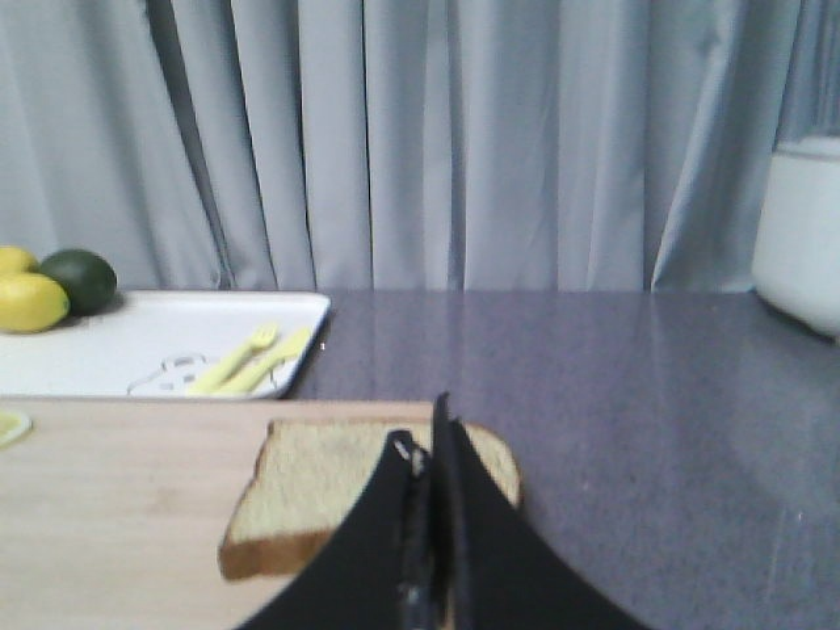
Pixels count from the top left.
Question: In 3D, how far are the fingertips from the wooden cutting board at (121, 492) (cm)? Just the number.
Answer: 29.5

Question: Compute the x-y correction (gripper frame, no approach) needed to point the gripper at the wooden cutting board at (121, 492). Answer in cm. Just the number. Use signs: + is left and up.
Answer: [16.4, -15.0]

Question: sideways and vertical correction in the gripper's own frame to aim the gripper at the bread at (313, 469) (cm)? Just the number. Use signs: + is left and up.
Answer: [5.9, -13.3]

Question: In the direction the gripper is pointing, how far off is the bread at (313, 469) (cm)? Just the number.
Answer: 19.0

